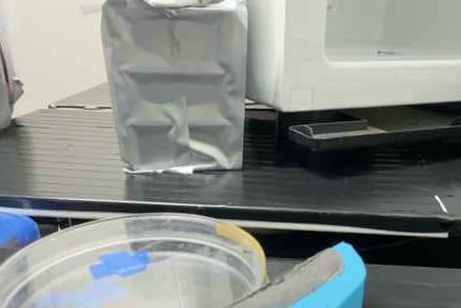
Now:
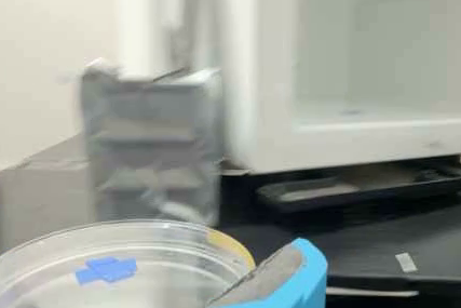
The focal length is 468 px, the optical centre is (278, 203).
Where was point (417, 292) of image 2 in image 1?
[450, 233]
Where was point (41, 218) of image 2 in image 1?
[70, 155]
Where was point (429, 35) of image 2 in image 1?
out of view
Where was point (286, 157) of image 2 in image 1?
[317, 95]
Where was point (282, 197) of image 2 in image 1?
[311, 139]
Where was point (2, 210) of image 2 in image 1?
[32, 146]
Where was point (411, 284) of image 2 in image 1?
[445, 225]
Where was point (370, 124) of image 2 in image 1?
[408, 63]
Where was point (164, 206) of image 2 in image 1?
[190, 145]
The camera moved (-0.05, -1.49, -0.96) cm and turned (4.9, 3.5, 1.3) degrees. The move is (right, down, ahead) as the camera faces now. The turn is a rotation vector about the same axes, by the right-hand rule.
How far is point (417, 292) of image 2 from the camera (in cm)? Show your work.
Same point in image 1: (450, 233)
Lens distortion: small
Without the rotation = (450, 233) rotated by (-4.9, -3.5, -1.3) degrees = (421, 269)
Disparity in y = 269 - 292 = -23 px
Pixels from centre = 269 - 203 = 66 px
Depth = (focal length × move down - pixels from centre × move ahead) / disparity = (468 × (-1.49) - 66 × (-0.96)) / (-23) = (-697.32 - (-63.36)) / (-23) = -633.96 / (-23) = 27.6 cm
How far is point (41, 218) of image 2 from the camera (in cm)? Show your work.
Same point in image 1: (70, 155)
Lens distortion: small
Without the rotation = (70, 155) rotated by (-4.9, -3.5, -1.3) degrees = (35, 200)
Disparity in y = 200 - 218 = -18 px
Pixels from centre = 200 - 203 = -3 px
Depth = (focal length × move down - pixels from centre × move ahead) / disparity = (468 × (-1.49) - (-3) × (-0.96)) / (-18) = (-697.32 - 2.88) / (-18) = -700.2 / (-18) = 38.9 cm
